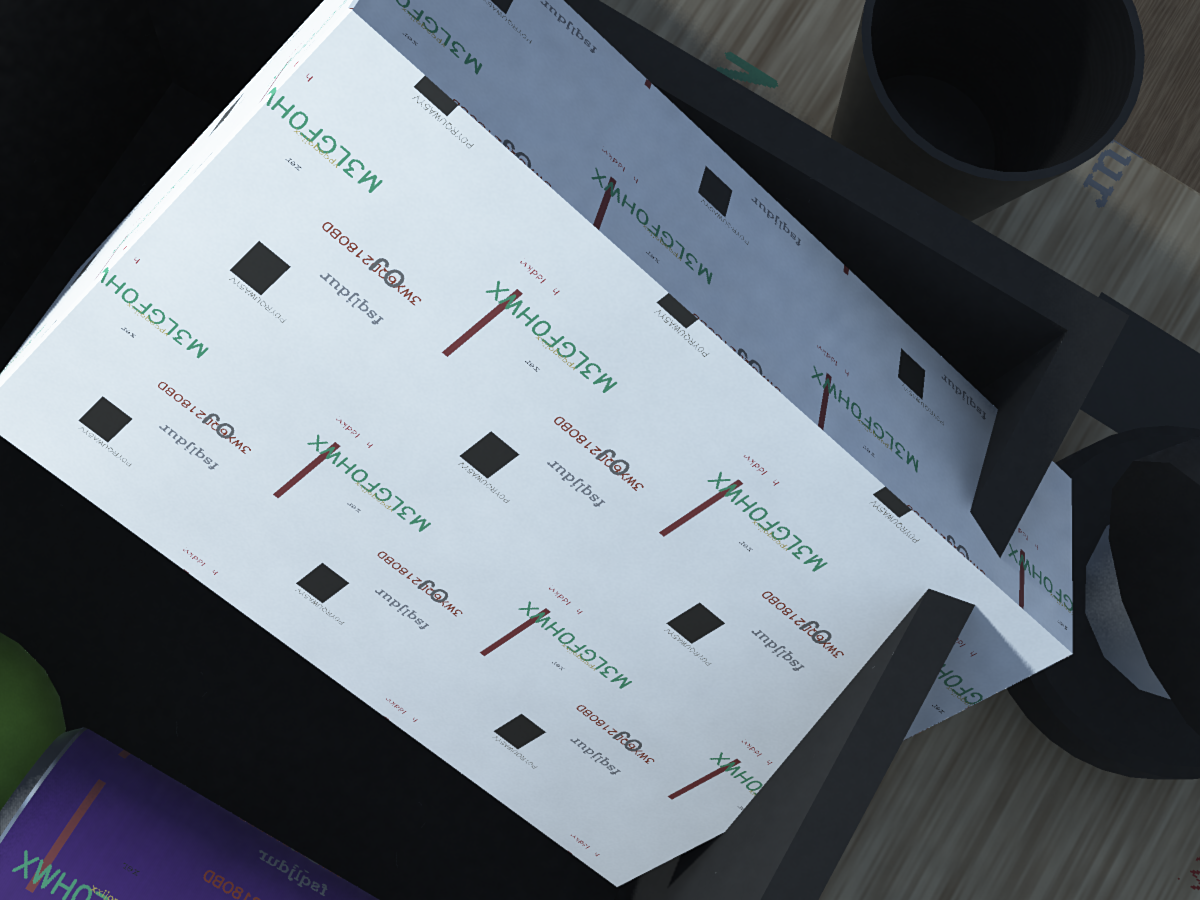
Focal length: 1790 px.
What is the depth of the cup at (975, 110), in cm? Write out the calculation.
Physical size: about 9.9 cm
Endpoints: (837, 110), (1131, 110)
Apparent size = 1131 - 837 = 294 px
Depth = focal length * physical size / apparent size = 1790 * 9.9 / 294 = 60.3 cm
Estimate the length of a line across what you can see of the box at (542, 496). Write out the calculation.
Physical size: about 16.8 cm
Endpoints: (359, 697), (795, 220)
Apparent size = sqrt((795 - 359)^2 + (697 - 220)^2) = 646 px
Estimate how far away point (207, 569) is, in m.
0.449
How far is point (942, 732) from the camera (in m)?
0.623
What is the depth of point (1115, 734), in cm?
59.4
